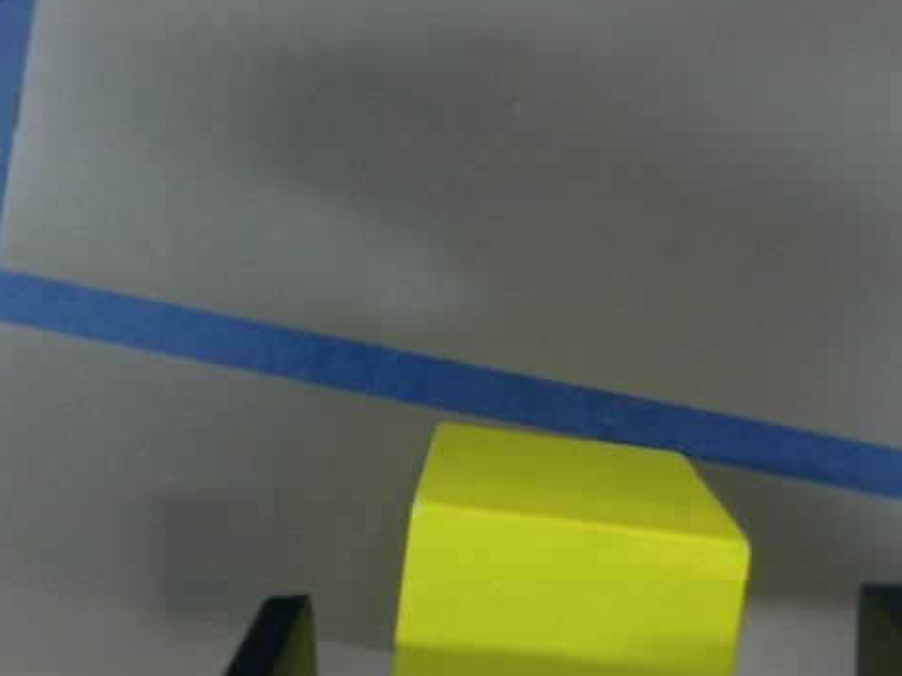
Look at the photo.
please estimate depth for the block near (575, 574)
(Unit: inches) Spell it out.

Five inches

